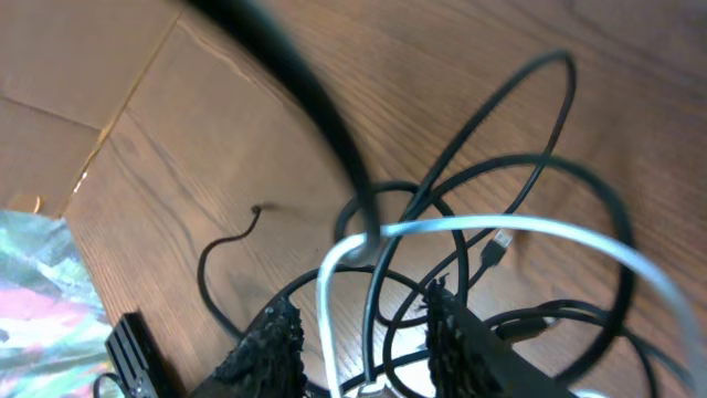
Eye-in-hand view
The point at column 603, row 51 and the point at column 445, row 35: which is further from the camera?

point at column 445, row 35

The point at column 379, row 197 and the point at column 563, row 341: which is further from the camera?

point at column 379, row 197

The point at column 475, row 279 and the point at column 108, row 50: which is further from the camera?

point at column 108, row 50

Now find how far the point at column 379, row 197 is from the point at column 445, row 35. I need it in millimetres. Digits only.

191

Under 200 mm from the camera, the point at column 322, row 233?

No.

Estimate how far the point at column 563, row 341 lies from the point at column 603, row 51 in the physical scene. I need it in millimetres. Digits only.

248

